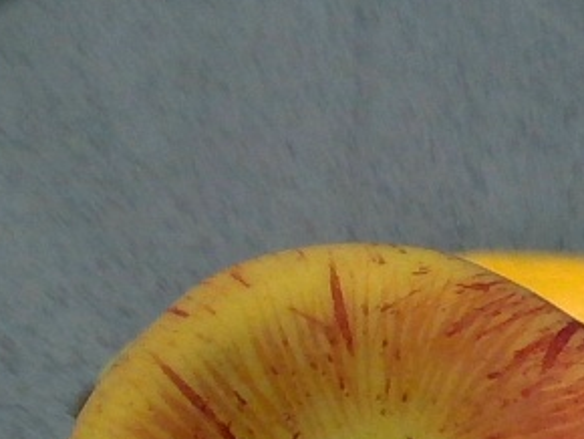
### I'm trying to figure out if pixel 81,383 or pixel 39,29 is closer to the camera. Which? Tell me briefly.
That's pixel 81,383.

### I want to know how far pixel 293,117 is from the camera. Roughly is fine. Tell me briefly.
Its depth is about 11 inches.

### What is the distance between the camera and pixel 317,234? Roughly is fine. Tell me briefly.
Somewhere near 10 inches.

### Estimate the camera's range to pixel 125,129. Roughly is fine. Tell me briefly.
Maybe 11 inches.

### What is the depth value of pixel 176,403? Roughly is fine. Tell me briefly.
The depth is 3 inches.

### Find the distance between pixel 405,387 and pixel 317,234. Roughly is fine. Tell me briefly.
It comes to 7 inches.

